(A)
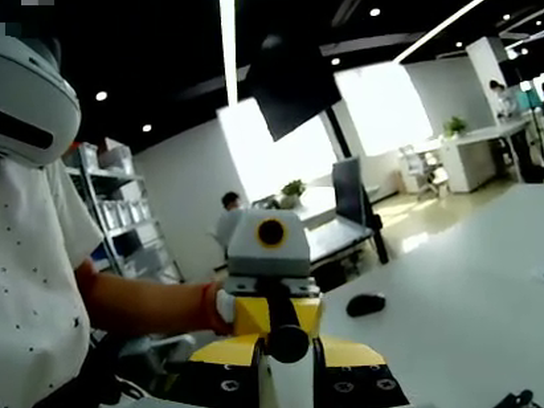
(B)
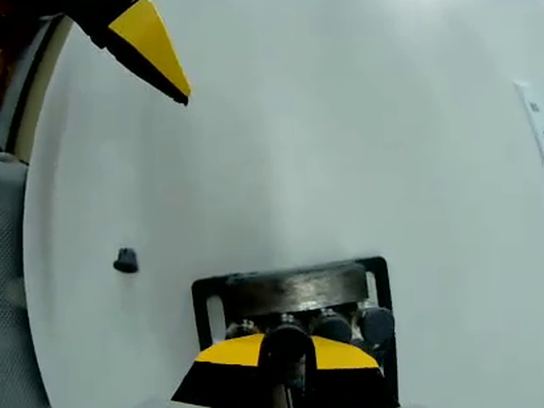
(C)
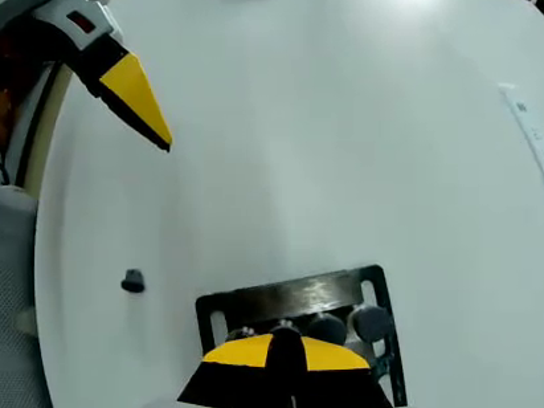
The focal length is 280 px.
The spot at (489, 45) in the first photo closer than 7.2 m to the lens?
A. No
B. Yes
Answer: B.
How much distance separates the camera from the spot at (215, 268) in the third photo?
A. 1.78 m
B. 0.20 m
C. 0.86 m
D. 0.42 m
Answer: B.
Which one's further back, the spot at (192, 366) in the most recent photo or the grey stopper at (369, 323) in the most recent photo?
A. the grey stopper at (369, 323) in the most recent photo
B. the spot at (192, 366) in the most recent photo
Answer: B.
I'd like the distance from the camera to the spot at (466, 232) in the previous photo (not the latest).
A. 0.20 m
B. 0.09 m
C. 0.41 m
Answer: A.
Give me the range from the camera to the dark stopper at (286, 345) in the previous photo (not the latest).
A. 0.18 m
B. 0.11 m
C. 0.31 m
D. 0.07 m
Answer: B.
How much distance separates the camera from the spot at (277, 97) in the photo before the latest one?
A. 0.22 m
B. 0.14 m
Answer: A.
